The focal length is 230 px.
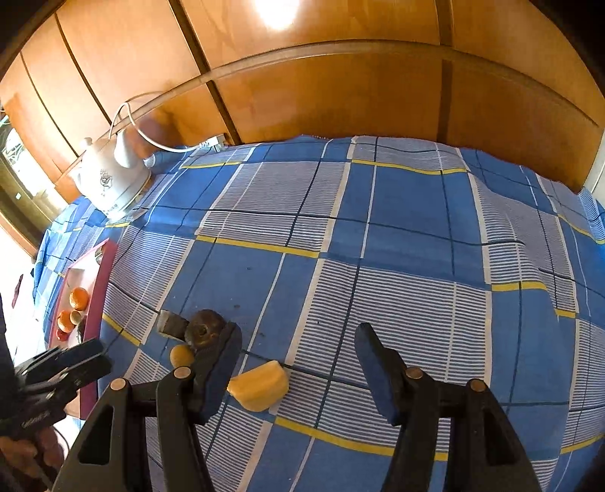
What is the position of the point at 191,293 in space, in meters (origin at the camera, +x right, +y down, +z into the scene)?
(-0.117, 0.031, 0.238)

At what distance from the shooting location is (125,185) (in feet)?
1.147

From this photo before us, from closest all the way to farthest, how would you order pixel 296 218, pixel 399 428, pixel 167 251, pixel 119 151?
pixel 399 428 → pixel 296 218 → pixel 167 251 → pixel 119 151

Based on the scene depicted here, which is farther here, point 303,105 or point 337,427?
point 303,105

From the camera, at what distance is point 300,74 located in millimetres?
266

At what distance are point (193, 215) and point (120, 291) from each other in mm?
155

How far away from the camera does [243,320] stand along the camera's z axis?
0.208 metres

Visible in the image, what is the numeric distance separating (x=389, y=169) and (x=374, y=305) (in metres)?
0.184

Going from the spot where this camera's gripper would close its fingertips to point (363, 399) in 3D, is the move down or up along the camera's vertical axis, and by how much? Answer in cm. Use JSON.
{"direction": "down", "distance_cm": 6.5}

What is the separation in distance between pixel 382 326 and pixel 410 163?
22.3 cm

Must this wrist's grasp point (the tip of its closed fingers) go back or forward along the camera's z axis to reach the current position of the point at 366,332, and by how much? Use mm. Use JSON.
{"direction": "back", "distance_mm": 29}

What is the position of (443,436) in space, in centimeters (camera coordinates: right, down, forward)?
(10.9, 12.9, 11.2)

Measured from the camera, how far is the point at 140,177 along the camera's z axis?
380 millimetres

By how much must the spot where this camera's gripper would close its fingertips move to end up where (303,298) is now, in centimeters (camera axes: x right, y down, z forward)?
(0.4, -0.7, 7.7)

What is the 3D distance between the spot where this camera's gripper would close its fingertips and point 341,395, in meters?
0.074

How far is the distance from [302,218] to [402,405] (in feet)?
0.718

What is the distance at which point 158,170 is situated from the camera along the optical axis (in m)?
0.445

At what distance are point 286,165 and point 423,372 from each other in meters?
0.313

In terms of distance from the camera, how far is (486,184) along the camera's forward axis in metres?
0.223

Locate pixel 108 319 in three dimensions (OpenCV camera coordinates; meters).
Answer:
(-0.249, 0.072, 0.225)

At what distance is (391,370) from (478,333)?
5.66 inches

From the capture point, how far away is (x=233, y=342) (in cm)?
9.9

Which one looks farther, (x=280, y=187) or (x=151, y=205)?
(x=151, y=205)

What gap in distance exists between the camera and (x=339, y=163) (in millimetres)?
291

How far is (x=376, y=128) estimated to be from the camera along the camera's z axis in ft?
1.029

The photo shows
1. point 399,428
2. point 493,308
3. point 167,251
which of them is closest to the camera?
point 399,428

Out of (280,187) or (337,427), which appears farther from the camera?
(280,187)
